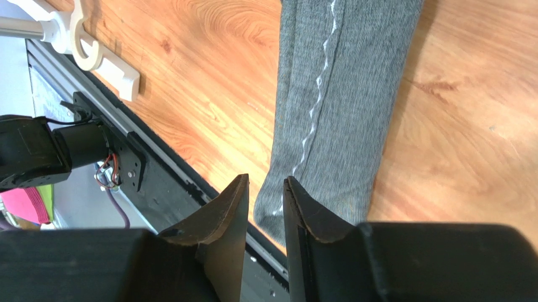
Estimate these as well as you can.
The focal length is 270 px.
To line the gripper up with the cloth at (346, 37), it needs to move 50 mm right.
Along where the gripper points, the separation between its tips and the cloth at (346, 37) is 77 mm.
